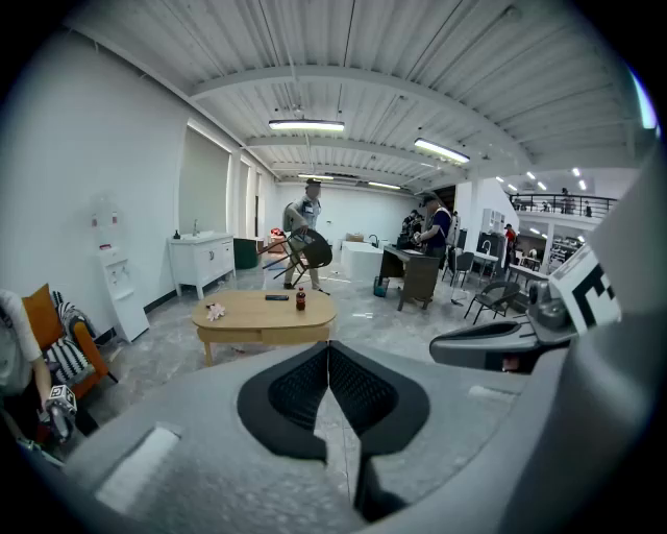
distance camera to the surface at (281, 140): 2.8 m
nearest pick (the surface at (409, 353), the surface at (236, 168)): The surface at (409, 353)
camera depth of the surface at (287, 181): 5.3 m
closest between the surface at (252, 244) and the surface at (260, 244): The surface at (252, 244)
